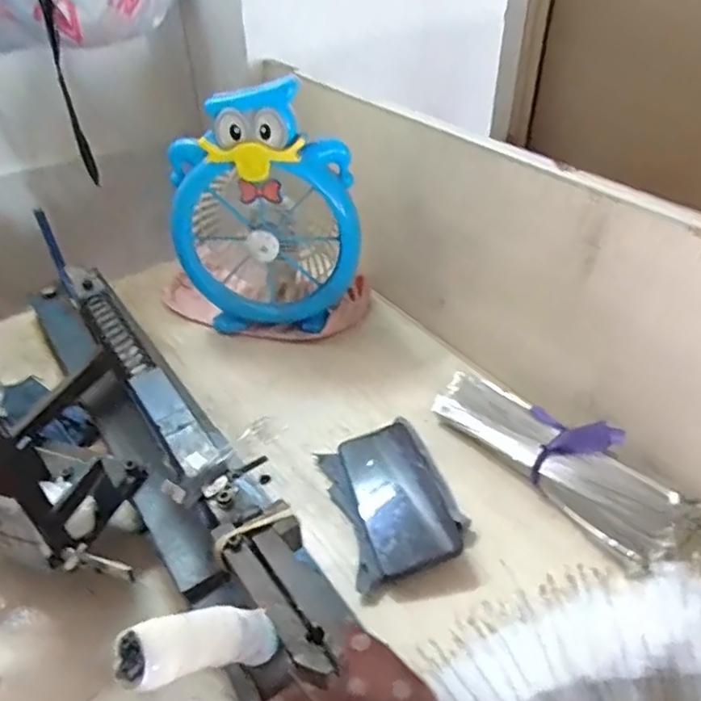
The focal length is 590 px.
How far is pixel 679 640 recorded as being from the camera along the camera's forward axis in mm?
405

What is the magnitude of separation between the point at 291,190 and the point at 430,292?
219 mm

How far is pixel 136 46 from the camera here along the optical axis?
93.5 cm

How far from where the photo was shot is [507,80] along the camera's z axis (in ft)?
5.02

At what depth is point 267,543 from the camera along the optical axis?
37.9 centimetres

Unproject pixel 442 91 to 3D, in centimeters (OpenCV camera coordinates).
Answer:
(17.0, -47.9, 110.1)

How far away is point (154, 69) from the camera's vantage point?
1008 millimetres

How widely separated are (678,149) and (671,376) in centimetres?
158.7

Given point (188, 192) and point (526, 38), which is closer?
point (188, 192)

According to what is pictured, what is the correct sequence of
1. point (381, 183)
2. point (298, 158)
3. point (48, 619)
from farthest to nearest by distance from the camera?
1. point (381, 183)
2. point (298, 158)
3. point (48, 619)

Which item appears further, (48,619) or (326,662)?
(48,619)

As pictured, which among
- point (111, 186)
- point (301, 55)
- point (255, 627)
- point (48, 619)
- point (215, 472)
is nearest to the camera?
point (255, 627)

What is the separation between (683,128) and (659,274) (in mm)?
1593

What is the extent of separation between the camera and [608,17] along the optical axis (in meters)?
1.60

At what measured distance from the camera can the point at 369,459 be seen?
0.61 metres

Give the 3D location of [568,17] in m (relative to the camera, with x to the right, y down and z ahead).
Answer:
(0.587, -0.899, 1.604)

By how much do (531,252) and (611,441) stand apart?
20.0 centimetres

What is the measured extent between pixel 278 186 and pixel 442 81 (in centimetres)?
56.3

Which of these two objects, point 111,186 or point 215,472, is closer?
point 215,472

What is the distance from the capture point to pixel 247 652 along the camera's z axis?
0.29 m

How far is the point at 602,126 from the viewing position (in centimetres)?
181.8

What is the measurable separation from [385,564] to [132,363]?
0.940 feet

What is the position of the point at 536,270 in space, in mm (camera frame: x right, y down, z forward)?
(190, -81, 607)
